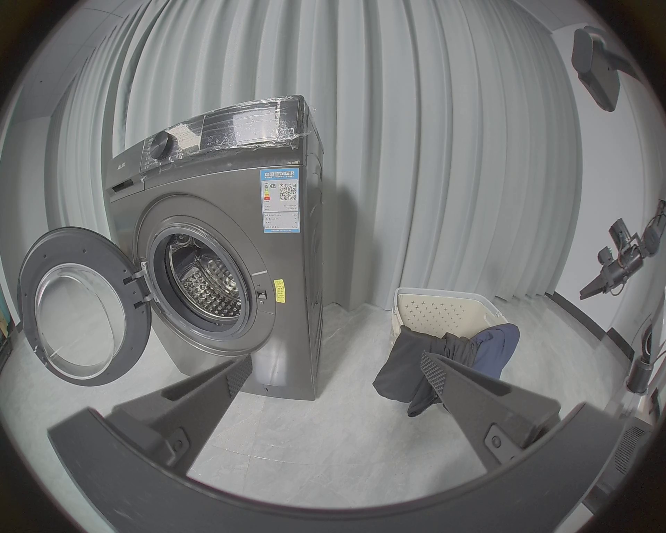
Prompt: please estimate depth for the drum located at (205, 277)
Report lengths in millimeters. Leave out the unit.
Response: 680

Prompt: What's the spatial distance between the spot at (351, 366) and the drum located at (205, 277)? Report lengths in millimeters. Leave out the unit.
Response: 736

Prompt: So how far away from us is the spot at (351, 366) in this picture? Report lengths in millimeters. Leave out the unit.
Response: 706

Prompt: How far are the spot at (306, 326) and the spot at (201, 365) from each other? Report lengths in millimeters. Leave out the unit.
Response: 471

